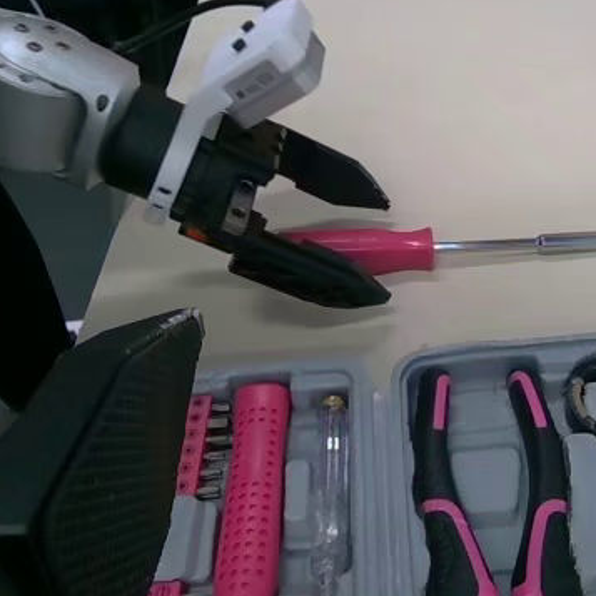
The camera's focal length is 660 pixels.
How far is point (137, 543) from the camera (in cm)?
7.4
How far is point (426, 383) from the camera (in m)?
0.269
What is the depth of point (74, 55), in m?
0.272
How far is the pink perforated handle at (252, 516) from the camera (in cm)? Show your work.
Actual span ≈ 2.0 cm
Endpoints: (224, 514), (281, 519)
Apparent span = √((281 - 224)² + (519 - 514)²) = 57 px
Depth = focal length × actual span / apparent span = 660 × 2.0 / 57 = 23.2 cm
